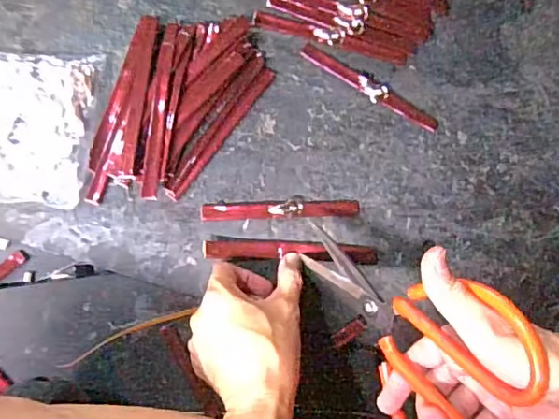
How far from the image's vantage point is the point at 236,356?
1.328ft

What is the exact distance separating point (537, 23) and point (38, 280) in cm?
51.5

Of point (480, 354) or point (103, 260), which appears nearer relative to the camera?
point (480, 354)

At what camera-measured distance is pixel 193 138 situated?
1.584ft

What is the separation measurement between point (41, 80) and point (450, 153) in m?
0.374

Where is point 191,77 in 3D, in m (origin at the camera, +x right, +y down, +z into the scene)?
(-0.078, -0.116, 0.481)

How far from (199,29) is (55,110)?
146mm

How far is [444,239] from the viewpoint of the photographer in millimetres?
495

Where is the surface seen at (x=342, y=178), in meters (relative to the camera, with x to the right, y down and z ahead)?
(0.057, -0.029, 0.497)

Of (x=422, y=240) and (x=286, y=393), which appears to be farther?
(x=422, y=240)

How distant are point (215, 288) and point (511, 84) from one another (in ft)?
1.092

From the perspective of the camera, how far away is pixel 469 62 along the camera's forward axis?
51.4cm

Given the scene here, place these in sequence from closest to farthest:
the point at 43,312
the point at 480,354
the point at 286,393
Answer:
the point at 480,354 < the point at 286,393 < the point at 43,312

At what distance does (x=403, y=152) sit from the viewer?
1.647 feet

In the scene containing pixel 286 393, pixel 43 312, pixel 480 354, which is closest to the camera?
pixel 480 354

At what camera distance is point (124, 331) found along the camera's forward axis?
1.607ft

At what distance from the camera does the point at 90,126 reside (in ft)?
1.580

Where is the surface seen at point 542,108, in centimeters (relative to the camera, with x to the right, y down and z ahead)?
(24.5, -9.4, 50.8)

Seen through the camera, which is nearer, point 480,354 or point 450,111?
point 480,354

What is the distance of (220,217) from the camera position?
1.591ft

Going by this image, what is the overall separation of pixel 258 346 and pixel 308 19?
299 millimetres

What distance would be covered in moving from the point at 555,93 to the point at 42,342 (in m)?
0.516

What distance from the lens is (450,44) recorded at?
514 mm
